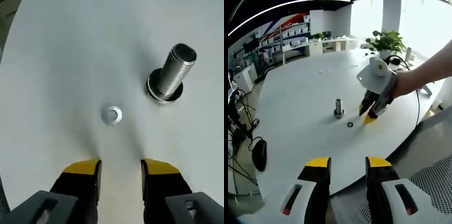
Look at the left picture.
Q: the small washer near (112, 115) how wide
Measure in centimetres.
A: 1.8 cm
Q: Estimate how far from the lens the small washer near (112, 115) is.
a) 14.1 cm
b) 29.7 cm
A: a)
